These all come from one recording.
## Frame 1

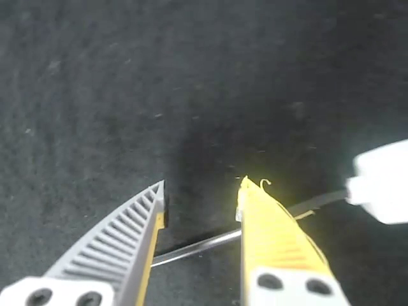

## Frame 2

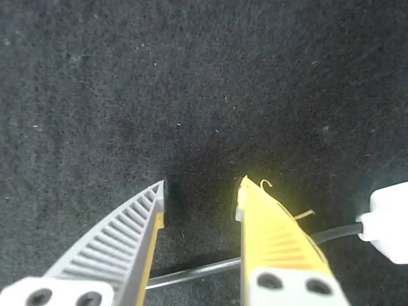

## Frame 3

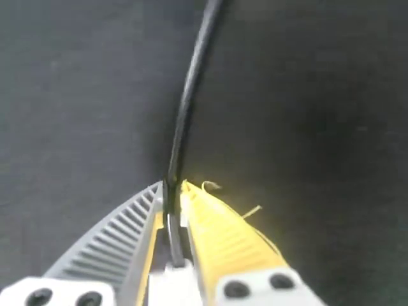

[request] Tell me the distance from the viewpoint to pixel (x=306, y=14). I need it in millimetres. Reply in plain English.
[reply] Around 95 mm.
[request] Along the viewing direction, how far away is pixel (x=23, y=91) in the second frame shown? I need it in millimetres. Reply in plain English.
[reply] Close to 117 mm.
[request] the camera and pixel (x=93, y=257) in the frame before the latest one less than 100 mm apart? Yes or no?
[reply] Yes.
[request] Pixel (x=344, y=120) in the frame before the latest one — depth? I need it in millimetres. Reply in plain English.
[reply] It's about 122 mm away.
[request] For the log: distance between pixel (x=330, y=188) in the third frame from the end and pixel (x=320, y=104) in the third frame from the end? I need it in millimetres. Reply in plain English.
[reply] About 40 mm apart.
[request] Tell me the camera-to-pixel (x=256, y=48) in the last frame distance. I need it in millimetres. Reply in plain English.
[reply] Pixel (x=256, y=48) in the last frame sits about 99 mm away.
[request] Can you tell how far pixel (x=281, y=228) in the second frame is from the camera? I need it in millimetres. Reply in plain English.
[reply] 93 mm or so.
